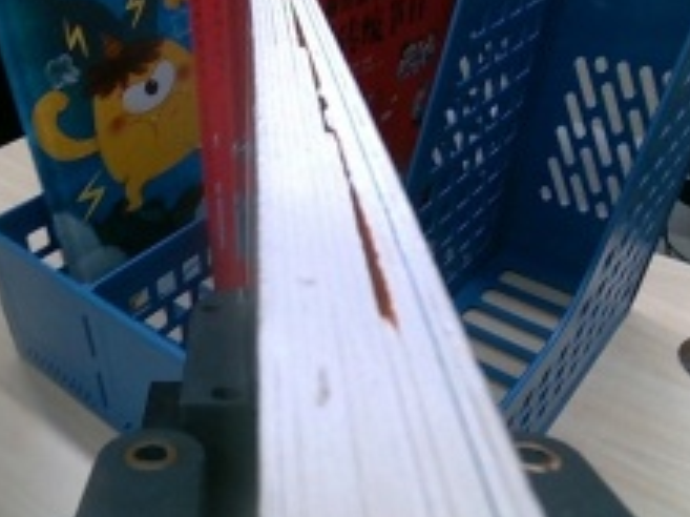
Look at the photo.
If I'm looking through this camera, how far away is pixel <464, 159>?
0.354 meters.
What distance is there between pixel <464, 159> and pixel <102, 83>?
0.185 meters.
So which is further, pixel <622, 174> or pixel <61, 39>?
Pixel <622, 174>.
